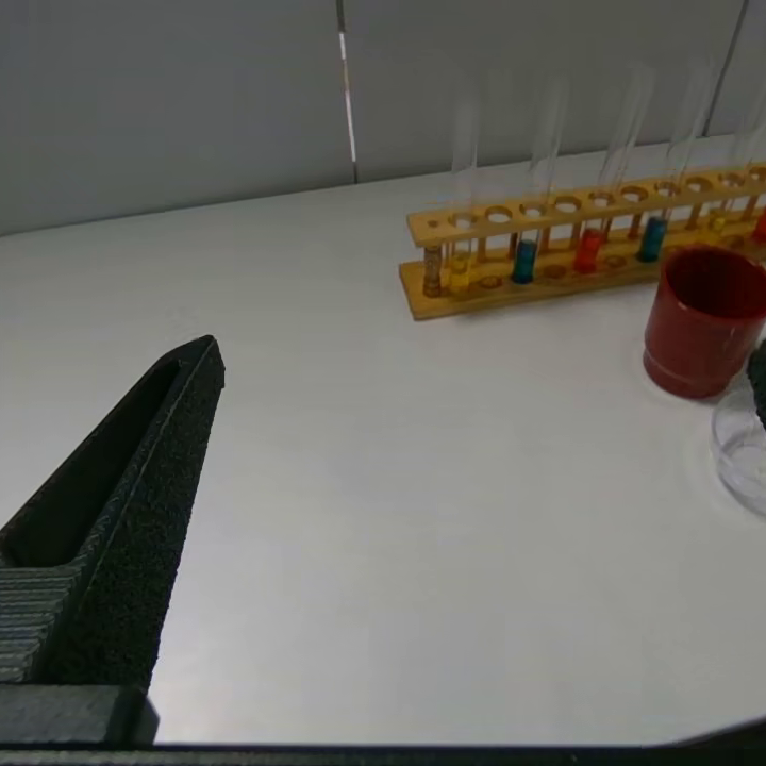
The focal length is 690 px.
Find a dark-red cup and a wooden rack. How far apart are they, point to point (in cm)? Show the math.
Dark-red cup: pixel (718, 290), depth ~ 52.8 cm
Wooden rack: pixel (577, 209), depth ~ 54.5 cm
Gap across the image ~ 12.5 cm
Depth gap = 54.5 - 52.8 = 1.7 cm
Straight-line distance = sqrt(gap across the image**2 + depth gap**2) = sqrt(12.5**2 + 1.7**2) = 12.6 cm
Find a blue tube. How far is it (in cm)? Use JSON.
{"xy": [652, 237], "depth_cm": 59.9}
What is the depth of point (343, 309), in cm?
58.3
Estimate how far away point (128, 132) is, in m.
0.65
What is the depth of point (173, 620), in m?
0.41
